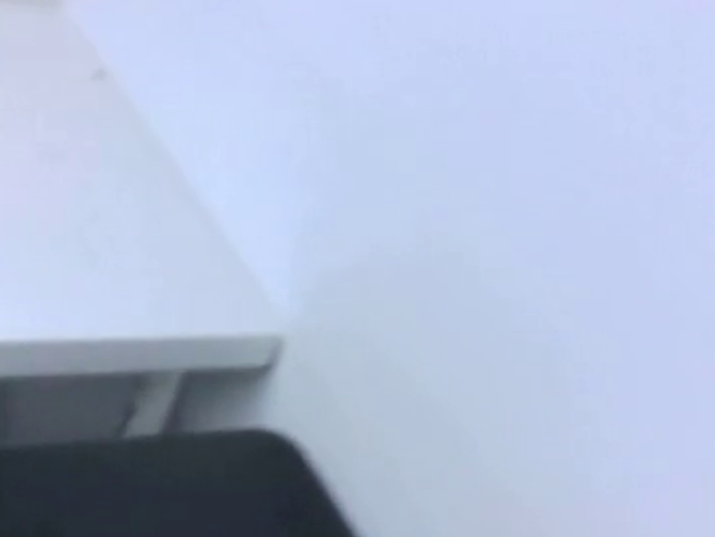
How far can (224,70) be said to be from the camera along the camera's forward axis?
3.584ft

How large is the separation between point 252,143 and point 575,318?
40.4 cm

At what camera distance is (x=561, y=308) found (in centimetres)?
76.3

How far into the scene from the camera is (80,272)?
0.972m

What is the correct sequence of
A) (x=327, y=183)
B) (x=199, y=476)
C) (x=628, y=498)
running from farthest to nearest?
(x=327, y=183) > (x=199, y=476) > (x=628, y=498)

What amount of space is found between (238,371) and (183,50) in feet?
1.043

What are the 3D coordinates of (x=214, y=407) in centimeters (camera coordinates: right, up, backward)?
(-13.1, -12.7, -109.1)

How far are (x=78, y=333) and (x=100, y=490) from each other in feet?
0.522

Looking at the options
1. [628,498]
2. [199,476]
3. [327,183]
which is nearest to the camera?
[628,498]

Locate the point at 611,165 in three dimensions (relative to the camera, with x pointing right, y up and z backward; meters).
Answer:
(0.147, 0.059, -0.728)

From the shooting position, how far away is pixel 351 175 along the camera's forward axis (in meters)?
0.937

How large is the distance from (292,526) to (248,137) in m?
0.380

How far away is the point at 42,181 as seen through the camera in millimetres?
1065

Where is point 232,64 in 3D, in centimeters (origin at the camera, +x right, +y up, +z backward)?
(-11.1, 18.1, -107.9)

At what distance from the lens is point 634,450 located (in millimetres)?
716

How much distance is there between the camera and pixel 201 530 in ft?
2.600

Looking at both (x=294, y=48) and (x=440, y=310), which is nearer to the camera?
(x=440, y=310)

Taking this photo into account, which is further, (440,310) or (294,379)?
(294,379)

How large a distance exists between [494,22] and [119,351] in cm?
37.2

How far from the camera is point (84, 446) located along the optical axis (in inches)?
32.24

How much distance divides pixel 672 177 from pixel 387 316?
0.273 meters

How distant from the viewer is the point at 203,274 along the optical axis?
1031mm

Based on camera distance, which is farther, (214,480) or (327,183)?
(327,183)
